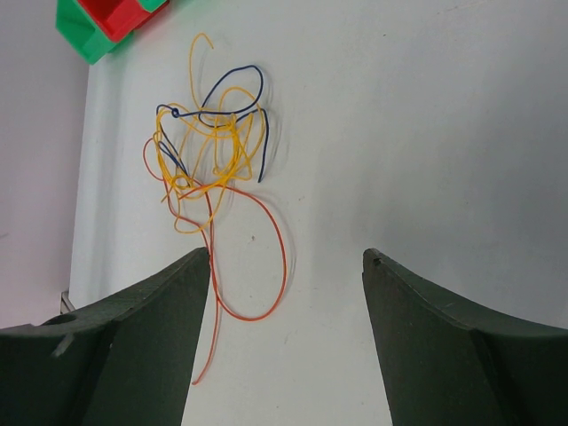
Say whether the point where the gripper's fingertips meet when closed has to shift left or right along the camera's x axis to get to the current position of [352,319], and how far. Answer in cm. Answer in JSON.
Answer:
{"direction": "right", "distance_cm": 4.0}

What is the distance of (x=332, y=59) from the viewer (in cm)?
22.7

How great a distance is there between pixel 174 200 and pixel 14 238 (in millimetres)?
507

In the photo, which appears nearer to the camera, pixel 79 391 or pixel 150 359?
pixel 79 391

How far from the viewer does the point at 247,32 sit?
29.7 centimetres

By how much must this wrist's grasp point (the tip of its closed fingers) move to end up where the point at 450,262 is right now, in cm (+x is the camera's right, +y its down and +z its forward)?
(7.9, 0.6, 1.7)

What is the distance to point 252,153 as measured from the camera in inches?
11.14

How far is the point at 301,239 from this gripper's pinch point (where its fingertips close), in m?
0.091

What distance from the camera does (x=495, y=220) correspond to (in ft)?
0.502

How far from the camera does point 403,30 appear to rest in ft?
0.622

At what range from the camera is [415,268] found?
0.587ft

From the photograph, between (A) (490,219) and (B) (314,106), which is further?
(B) (314,106)

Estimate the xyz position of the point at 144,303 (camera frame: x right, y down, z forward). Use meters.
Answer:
(-0.036, 0.022, 0.086)

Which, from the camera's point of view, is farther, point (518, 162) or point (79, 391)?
point (518, 162)

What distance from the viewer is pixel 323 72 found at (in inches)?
9.11

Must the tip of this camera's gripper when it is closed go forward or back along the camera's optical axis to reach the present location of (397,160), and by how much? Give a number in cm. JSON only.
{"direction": "forward", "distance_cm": 4.0}

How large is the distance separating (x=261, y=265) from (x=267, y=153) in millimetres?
87

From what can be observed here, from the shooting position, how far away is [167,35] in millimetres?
417

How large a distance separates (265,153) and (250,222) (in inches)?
2.20

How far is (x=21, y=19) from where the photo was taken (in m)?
0.631

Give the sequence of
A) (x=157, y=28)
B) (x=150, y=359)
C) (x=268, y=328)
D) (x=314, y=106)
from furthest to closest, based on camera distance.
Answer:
(x=157, y=28) > (x=268, y=328) > (x=314, y=106) > (x=150, y=359)

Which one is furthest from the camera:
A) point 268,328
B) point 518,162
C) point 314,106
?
point 268,328

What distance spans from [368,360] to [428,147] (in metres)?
0.122

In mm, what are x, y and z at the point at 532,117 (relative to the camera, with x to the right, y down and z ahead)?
(103, -41, 144)

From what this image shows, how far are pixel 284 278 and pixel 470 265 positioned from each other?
127mm

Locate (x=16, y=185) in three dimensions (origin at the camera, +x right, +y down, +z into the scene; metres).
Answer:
(-0.524, -0.058, 0.661)

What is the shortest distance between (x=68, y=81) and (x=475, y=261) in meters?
0.805
